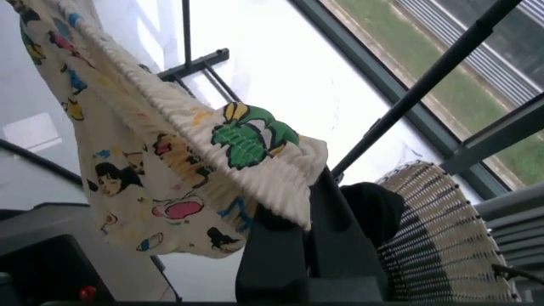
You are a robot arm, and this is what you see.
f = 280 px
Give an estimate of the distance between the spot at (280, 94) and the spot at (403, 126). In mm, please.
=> ~602 mm
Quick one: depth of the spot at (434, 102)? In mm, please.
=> I'd estimate 1218 mm.
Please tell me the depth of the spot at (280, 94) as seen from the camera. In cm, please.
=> Around 120.3 cm.
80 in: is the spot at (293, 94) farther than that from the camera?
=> No.
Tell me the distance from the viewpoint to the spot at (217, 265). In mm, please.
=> Looks like 852 mm.
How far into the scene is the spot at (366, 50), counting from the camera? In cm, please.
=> Roughly 134.8 cm from the viewpoint.
